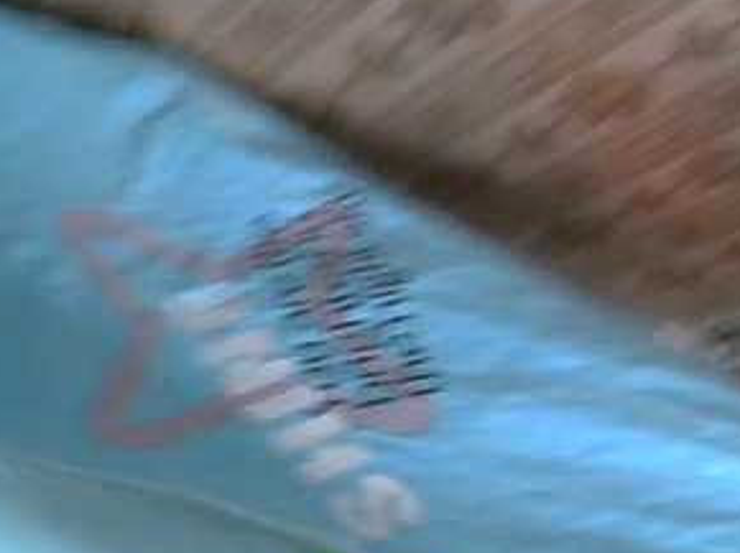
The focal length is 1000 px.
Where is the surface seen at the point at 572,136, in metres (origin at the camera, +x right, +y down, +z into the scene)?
(0.140, -0.097, 0.686)

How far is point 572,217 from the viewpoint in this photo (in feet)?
2.613

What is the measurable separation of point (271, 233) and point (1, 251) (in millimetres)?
120

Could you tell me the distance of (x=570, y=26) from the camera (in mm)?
580

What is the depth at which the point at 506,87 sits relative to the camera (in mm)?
633

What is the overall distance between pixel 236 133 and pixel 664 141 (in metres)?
0.343

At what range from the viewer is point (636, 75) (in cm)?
62.4

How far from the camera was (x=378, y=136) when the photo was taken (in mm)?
677

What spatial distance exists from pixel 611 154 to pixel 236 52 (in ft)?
0.926

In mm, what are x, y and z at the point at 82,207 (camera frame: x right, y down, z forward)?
(-132, -32, 455)

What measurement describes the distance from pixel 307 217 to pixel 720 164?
391 millimetres

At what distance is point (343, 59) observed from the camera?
0.599 metres

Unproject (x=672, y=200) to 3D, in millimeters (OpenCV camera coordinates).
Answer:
(234, -60, 771)

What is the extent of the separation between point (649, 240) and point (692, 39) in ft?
0.883

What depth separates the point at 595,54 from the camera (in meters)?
0.606

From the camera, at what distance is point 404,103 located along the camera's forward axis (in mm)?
644

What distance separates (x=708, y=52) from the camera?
0.607 m
